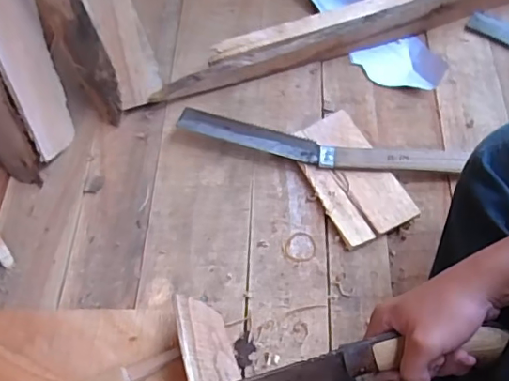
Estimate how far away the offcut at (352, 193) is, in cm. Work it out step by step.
Endpoints: (317, 121), (387, 235)
Physical size ≈ 16.7 cm
Apparent size = √((387 - 317)² + (235 - 121)²) = 134 px
Focal length ≈ 530 px
Depth = focal length · physical size / apparent size = 530 · 16.7 / 134 = 66.1 cm
